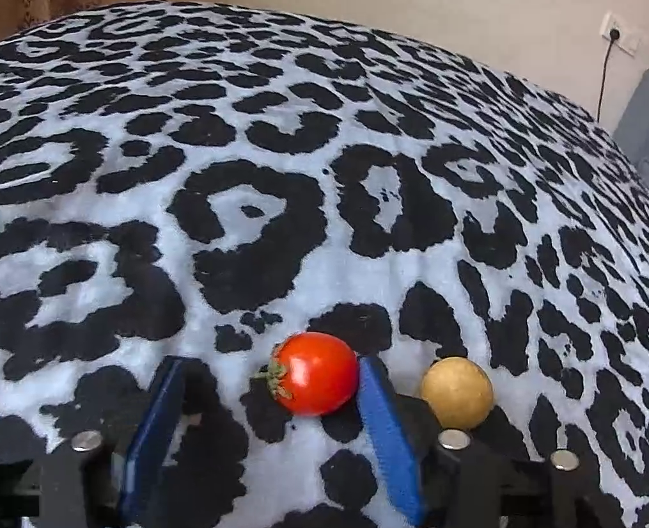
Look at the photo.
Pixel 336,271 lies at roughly 16.3 cm from the camera.
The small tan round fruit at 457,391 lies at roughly 12.3 cm from the camera.
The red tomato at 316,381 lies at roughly 11.0 cm from the camera.
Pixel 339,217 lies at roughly 18.1 cm from the camera.
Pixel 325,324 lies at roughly 14.7 cm from the camera.
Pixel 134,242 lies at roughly 14.5 cm from the camera.
